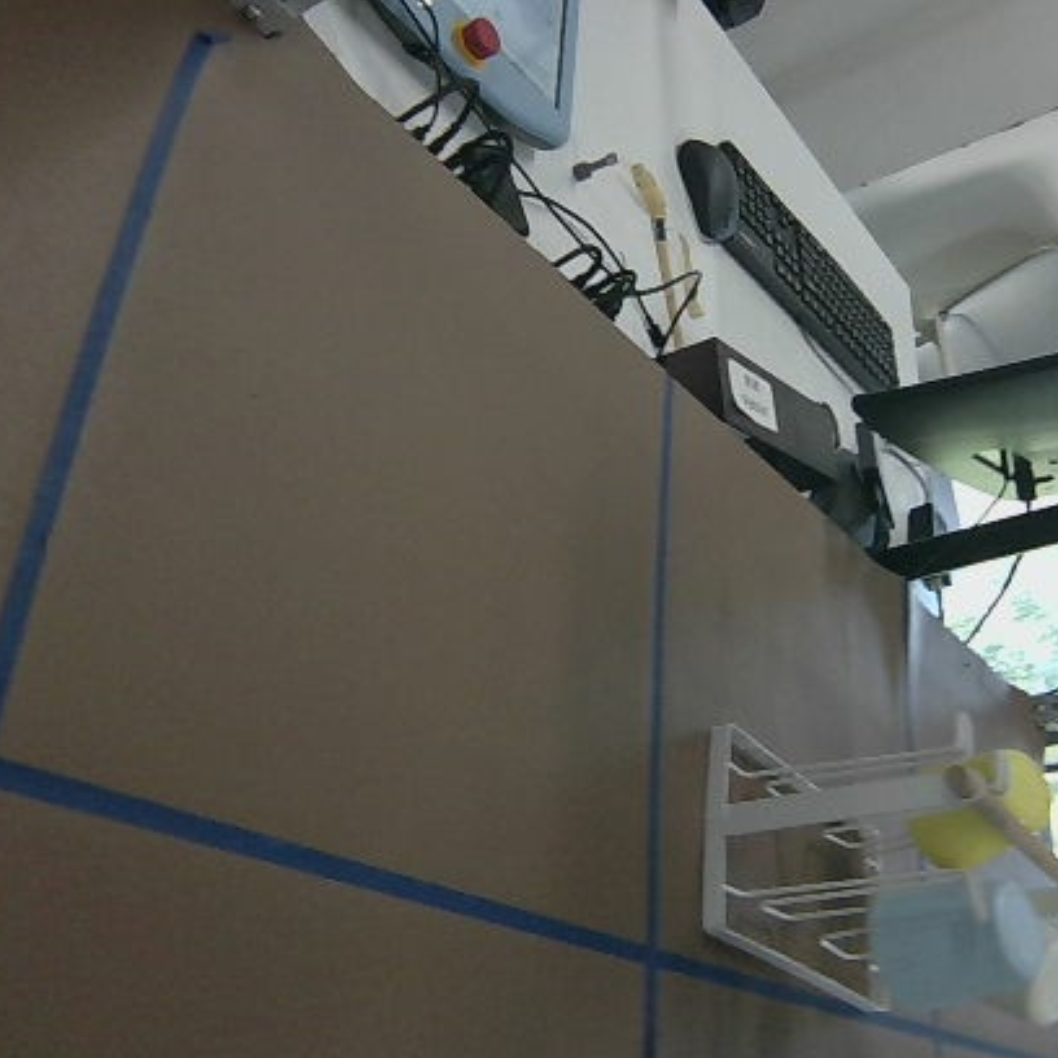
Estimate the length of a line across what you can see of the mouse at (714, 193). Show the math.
Real span: about 10.3 cm
Endpoints: (697, 140), (728, 236)
Span in pixels = sqrt((728 - 697)^2 + (236 - 140)^2) = 101 px
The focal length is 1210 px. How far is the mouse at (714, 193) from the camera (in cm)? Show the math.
Depth = focal length * real span / span in pixels = 1210 * 10.3 / 101 = 123.4 cm
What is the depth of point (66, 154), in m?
0.48
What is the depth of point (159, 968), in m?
0.43
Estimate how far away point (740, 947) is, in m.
0.74
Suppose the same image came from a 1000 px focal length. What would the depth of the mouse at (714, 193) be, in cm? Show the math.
Depth = focal length * real span / span in pixels = 1000 * 10.3 / 101 = 102.0 cm
